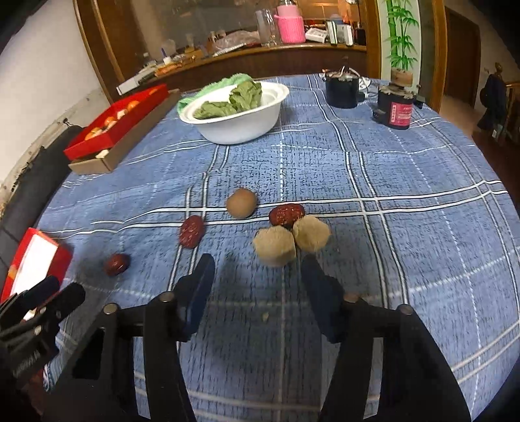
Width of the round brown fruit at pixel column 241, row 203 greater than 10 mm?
Yes

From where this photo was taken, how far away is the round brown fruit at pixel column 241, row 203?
In this image, the depth of the round brown fruit at pixel column 241, row 203 is roughly 16 cm.

